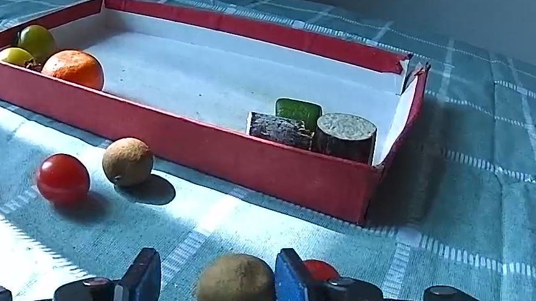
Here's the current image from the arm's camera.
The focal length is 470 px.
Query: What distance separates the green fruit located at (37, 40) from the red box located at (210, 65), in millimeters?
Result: 147 millimeters
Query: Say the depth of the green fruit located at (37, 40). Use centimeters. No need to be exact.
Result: 36 centimeters
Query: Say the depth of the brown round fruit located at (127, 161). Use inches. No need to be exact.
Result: 9 inches
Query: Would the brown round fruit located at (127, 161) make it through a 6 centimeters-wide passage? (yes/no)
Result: Yes
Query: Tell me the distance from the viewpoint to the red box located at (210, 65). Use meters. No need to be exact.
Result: 0.39 meters
